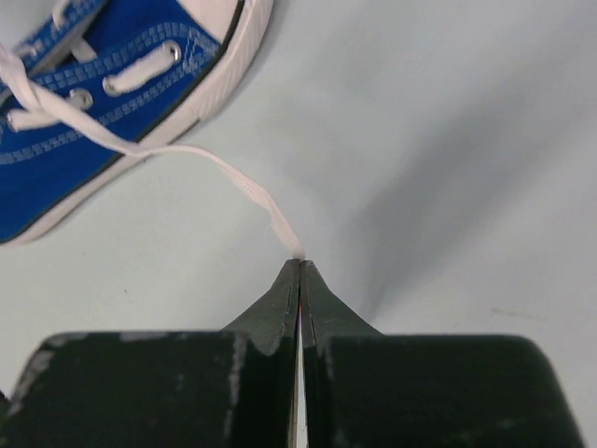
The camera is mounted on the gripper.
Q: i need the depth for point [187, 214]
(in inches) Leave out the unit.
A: 9.2
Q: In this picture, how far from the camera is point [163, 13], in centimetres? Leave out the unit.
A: 17.6
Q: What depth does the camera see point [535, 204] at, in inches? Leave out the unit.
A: 8.1
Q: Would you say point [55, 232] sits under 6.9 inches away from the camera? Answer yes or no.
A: No.
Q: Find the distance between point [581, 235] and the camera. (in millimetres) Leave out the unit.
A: 203
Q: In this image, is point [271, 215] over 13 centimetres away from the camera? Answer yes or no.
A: Yes.
